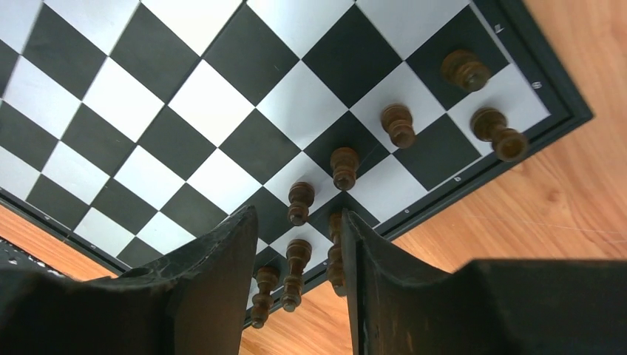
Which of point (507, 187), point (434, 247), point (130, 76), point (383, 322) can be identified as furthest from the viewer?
point (434, 247)

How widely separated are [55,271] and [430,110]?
35.9 cm

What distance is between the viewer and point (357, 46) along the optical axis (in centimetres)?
15.1

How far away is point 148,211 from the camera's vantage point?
219mm

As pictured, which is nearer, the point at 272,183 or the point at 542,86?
the point at 542,86

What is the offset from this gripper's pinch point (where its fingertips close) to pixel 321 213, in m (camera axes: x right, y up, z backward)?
(0.013, -0.006, -0.055)

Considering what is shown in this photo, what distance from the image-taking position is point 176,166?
0.646 ft

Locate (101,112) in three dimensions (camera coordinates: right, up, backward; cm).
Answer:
(-12.1, 3.7, -18.2)

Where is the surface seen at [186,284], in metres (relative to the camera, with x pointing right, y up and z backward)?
(-0.026, -0.023, -0.067)

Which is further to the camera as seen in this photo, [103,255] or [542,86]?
[103,255]

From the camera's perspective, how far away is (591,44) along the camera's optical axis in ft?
0.521

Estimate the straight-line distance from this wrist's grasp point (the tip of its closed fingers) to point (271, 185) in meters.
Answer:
0.052

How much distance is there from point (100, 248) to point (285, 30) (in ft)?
0.713

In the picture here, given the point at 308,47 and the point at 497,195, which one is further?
the point at 497,195

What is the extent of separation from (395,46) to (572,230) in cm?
18.5

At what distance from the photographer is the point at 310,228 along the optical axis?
212 millimetres

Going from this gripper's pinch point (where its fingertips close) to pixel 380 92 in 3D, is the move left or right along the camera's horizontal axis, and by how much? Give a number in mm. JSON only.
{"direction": "right", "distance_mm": 42}

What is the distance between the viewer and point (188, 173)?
19.8 centimetres

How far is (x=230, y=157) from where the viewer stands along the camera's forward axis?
0.622 ft

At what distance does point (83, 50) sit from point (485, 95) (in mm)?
208

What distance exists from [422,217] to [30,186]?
265mm

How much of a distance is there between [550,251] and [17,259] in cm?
45.6

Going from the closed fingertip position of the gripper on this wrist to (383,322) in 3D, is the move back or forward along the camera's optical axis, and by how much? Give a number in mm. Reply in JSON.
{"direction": "back", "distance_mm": 88}

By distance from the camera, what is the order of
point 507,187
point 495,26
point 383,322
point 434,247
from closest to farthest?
point 383,322
point 495,26
point 507,187
point 434,247

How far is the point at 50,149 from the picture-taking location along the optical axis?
200 millimetres

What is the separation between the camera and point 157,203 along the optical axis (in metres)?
0.214

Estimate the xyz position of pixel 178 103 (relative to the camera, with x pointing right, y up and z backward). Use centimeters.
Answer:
(-7.3, 4.0, -17.5)
